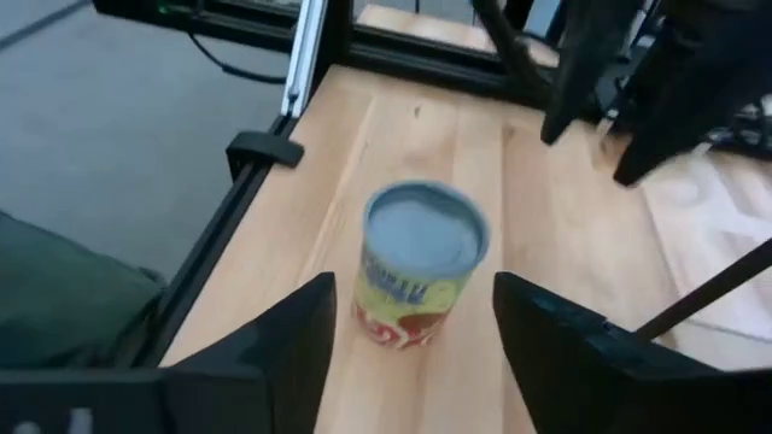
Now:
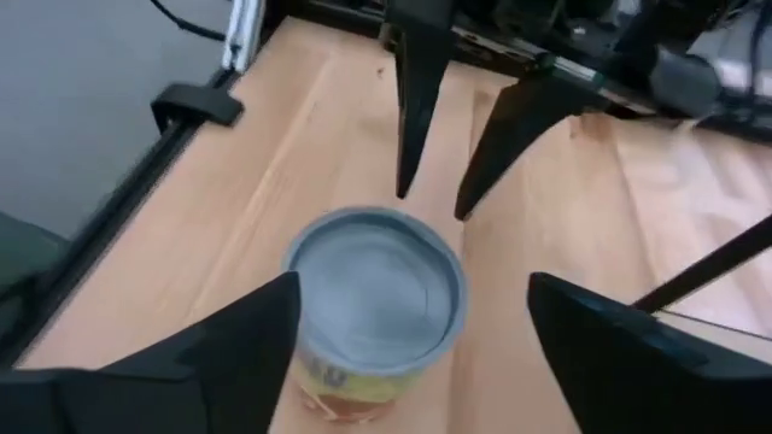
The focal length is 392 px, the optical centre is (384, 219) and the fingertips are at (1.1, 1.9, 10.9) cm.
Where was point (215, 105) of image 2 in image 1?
[279, 149]
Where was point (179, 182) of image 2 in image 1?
[257, 220]
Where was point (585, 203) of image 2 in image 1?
[608, 222]
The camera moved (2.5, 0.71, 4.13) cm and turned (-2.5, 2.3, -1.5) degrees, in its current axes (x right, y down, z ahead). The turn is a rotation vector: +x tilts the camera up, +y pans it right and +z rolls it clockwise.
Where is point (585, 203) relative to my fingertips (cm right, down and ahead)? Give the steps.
In image 1: (608, 222)
Lens distortion: small
Corrected for the turn = (608, 222) rotated by (2.5, -2.3, 1.5) degrees = (588, 211)
Disparity in y = 211 − 203 = 8 px, too small to triangulate
Depth ≈ 30.1 cm
Right of the camera ≈ 15.6 cm
Down from the camera ≈ -1.3 cm
Offset = (right, down, depth) − fingertips = (15.6, -1.3, 30.1) − (1.1, 1.9, 10.9) = (14.5, -3.2, 19.2) cm
Would closing now pinch that exact spot? no
